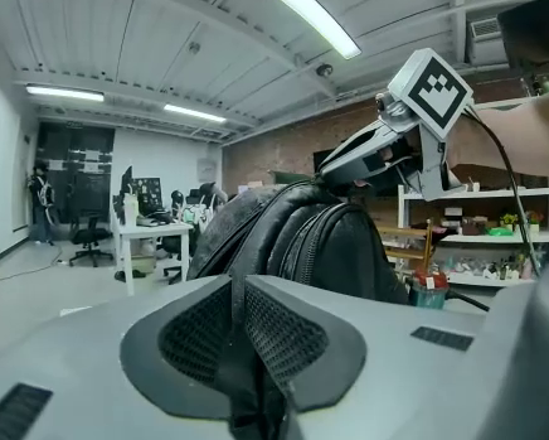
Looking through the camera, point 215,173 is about 4.6 m away.
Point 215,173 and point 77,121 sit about 3.5 m from each other.
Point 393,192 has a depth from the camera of 2.4 m.
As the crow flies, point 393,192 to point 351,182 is 2.6 m.
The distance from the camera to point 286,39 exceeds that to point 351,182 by 1.4 m.
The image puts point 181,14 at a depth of 1.1 m.
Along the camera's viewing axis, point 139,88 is 2.2 m out.
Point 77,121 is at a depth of 2.2 m.
